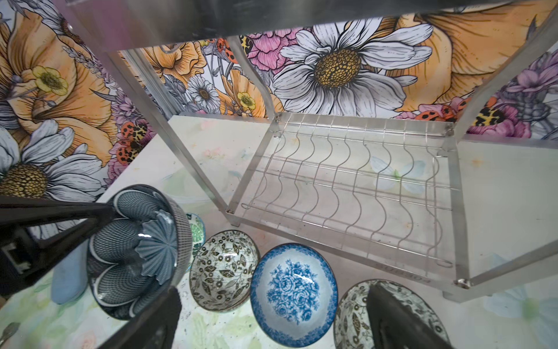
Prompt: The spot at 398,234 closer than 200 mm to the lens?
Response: No

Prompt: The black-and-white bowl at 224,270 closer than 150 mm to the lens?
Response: No

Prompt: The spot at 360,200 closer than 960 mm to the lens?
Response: Yes

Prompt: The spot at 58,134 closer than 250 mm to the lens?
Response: No

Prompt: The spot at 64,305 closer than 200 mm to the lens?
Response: No

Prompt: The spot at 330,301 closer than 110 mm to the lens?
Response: No

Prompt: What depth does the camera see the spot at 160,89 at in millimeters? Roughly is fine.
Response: Around 724 mm

